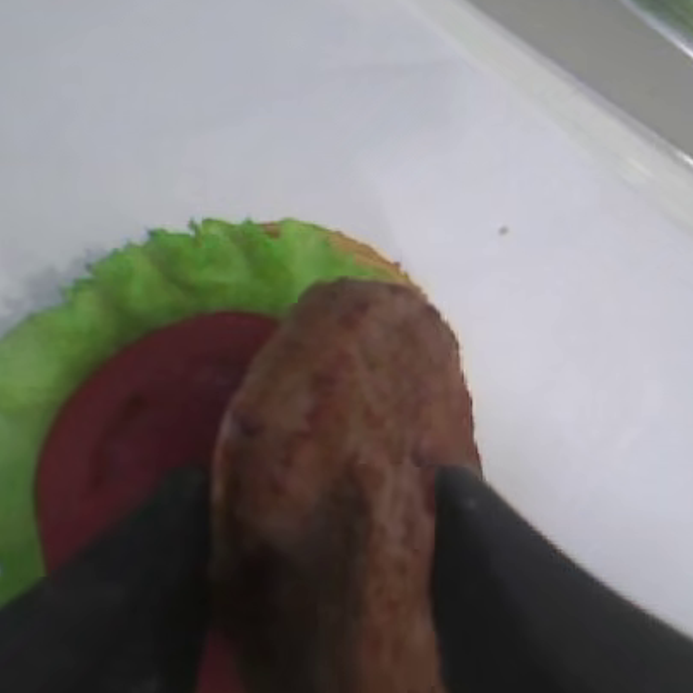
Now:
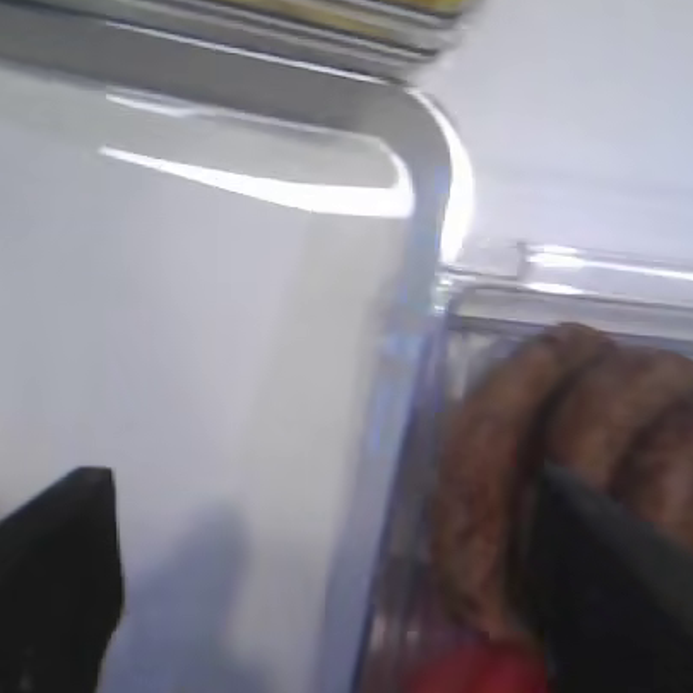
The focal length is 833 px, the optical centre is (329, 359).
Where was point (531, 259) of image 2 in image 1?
out of view
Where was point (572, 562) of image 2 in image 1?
on the gripper
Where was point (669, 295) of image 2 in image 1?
out of view
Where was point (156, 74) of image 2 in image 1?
out of view
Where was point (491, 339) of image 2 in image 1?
out of view
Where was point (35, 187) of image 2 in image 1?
[612, 253]
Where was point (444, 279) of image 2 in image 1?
out of view
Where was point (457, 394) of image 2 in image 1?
out of view
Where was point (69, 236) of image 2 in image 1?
[626, 315]
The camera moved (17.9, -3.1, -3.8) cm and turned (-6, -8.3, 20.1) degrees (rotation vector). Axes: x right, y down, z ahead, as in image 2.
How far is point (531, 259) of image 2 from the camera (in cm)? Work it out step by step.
Same point in image 1: out of view, so can't triangulate
Depth ≈ 25.7 cm
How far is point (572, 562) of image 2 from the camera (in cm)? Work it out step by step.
Same point in image 1: it moves with the camera, so can't triangulate
Depth ≈ 11.1 cm
